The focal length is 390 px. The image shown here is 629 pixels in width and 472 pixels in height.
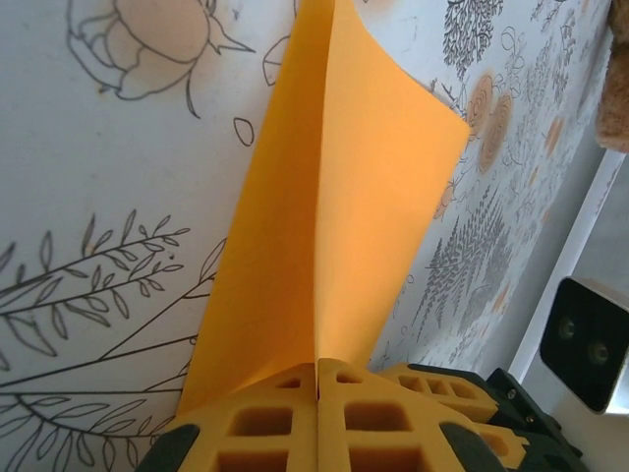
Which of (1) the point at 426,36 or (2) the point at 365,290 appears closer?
(1) the point at 426,36

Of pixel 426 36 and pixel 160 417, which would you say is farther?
pixel 426 36

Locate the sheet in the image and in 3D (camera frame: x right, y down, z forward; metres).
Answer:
[334,197], at (0.006, -0.010, 0.096)

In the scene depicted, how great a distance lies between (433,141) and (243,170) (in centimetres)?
8.4

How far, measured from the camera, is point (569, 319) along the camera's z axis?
159 millimetres

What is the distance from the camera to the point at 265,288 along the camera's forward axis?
0.287ft

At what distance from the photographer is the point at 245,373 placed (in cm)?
9.3

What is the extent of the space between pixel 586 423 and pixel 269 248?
0.148m

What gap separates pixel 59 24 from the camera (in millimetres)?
42

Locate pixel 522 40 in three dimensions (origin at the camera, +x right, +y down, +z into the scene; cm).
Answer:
(9.6, -8.8, 17.3)

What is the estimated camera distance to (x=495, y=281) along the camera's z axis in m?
0.392

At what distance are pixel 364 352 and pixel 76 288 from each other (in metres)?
0.119

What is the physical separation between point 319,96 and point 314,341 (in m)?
0.067

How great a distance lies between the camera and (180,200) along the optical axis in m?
0.063

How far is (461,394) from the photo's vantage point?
164mm

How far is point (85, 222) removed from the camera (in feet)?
0.171

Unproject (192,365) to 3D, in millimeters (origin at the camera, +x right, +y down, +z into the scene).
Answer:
(-24, 27, 79)

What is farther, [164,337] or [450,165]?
[450,165]
